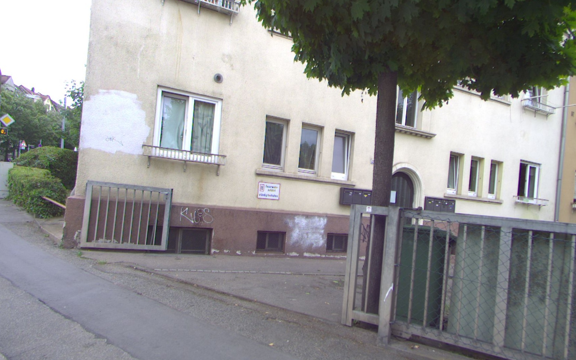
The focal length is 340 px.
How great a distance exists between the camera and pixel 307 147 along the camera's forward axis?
320 inches

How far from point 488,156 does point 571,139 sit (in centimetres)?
434

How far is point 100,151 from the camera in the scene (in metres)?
6.22

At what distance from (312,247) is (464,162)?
17.5 ft

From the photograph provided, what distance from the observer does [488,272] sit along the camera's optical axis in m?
2.85

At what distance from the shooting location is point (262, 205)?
731cm

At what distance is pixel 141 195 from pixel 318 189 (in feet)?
12.0

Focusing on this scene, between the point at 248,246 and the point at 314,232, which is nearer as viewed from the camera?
the point at 248,246

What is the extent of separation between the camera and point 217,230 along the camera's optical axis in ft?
22.5

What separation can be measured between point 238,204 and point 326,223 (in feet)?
6.83

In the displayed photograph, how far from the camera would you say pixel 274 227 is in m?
7.32

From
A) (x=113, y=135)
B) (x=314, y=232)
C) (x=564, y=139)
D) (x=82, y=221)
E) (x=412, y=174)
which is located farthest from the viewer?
(x=564, y=139)

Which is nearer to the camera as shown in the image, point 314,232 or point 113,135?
point 113,135

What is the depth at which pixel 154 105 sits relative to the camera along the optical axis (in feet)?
21.5

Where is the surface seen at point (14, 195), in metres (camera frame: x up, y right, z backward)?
(-0.44, -7.54, -9.83)

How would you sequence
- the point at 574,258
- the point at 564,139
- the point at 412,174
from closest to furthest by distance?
1. the point at 574,258
2. the point at 412,174
3. the point at 564,139

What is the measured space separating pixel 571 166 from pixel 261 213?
37.7ft

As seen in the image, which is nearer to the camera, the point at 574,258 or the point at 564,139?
the point at 574,258

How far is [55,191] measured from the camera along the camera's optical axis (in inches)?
318

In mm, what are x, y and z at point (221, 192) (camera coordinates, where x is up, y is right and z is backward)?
(-252, -1335, -7015)

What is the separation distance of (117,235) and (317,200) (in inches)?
160

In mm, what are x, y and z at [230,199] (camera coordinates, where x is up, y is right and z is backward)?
(-392, -1185, -7090)

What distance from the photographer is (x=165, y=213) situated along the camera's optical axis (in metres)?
6.36
